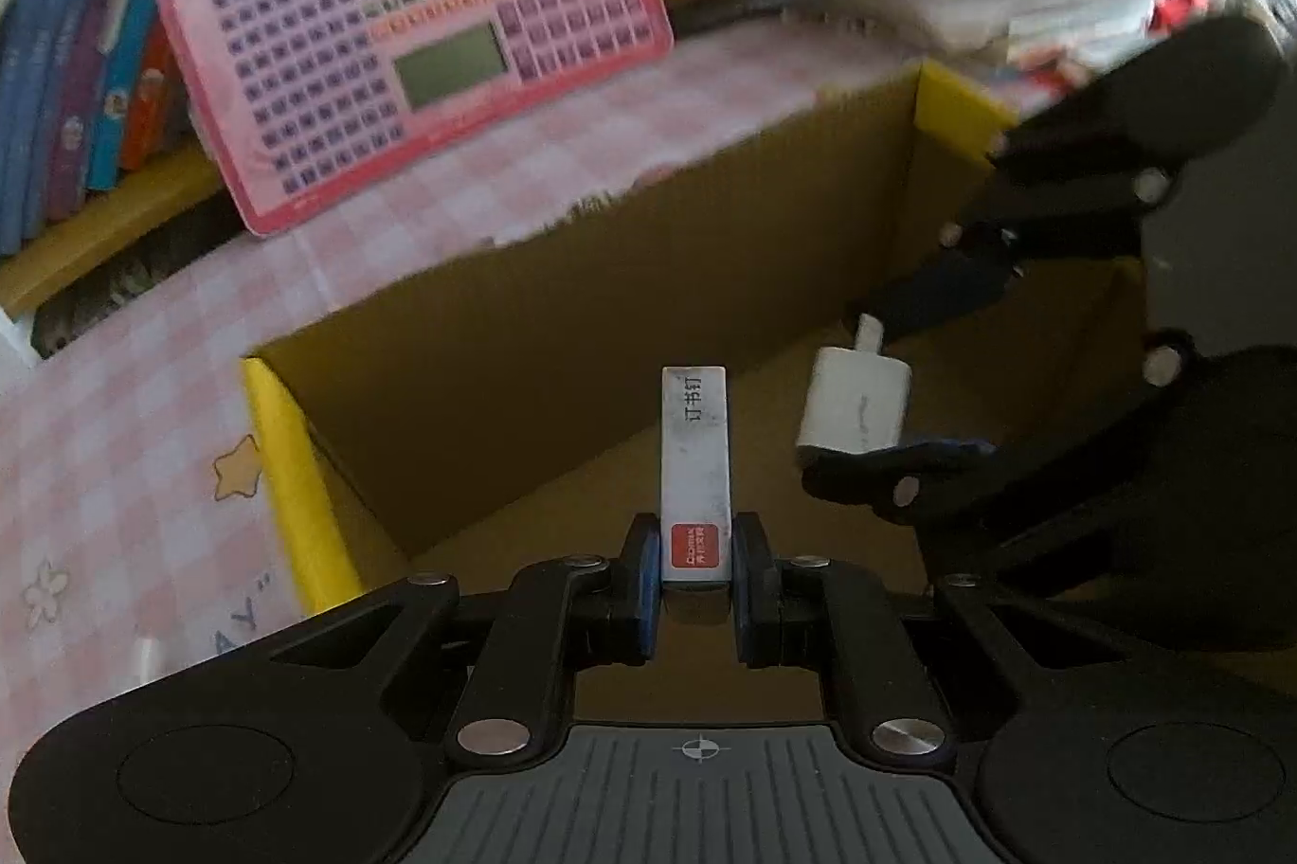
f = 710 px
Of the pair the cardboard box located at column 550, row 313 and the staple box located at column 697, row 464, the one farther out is the cardboard box.
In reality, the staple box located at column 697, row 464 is 15 mm wide.
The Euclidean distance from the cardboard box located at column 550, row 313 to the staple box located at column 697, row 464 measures 79 mm.
